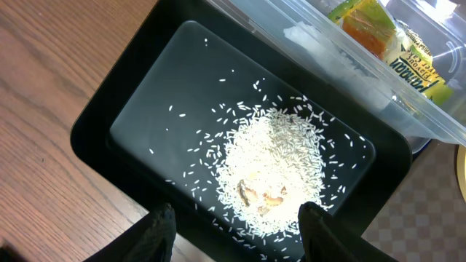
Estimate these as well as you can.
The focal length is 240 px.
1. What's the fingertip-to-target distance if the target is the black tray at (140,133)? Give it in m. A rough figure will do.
approx. 0.19 m
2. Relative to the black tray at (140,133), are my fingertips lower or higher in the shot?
lower
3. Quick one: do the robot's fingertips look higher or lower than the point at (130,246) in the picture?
higher
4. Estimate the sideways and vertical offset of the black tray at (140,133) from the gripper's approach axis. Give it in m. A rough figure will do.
0.10 m left; 0.04 m down
